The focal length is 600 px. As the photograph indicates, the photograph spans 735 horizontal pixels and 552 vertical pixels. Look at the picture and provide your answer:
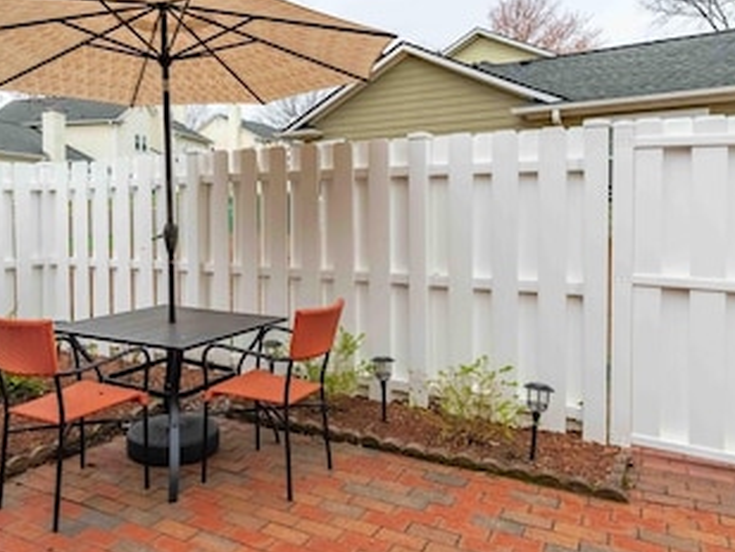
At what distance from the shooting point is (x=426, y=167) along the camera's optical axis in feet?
13.3

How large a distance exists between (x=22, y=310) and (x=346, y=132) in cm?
770

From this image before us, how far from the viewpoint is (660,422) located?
3723mm

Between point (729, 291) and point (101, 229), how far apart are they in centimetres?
480

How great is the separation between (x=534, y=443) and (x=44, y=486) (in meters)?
2.65

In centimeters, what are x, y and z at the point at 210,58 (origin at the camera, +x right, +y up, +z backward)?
(-112, 154, -398)

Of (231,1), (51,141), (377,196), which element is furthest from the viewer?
(51,141)

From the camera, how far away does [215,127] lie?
29607mm

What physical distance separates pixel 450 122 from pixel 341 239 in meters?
6.83

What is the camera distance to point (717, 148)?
3401mm

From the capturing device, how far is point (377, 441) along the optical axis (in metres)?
3.80

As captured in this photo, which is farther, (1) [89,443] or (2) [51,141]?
(2) [51,141]

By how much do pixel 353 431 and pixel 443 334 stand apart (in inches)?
35.4

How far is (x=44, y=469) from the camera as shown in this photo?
11.0 ft

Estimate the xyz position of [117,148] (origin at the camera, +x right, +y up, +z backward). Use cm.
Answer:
(-1015, 518, -2279)

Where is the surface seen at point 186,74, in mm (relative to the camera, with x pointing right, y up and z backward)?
(-1388, 1534, -4290)

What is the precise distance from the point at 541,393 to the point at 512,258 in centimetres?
83

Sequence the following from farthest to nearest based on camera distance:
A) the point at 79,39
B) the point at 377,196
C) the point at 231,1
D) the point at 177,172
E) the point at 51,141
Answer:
the point at 51,141, the point at 177,172, the point at 377,196, the point at 79,39, the point at 231,1

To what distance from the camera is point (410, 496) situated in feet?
10.6

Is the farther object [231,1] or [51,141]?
[51,141]

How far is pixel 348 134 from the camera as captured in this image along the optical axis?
39.0ft

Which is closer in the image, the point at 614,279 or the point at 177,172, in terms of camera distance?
the point at 614,279

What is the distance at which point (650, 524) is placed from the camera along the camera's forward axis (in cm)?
306
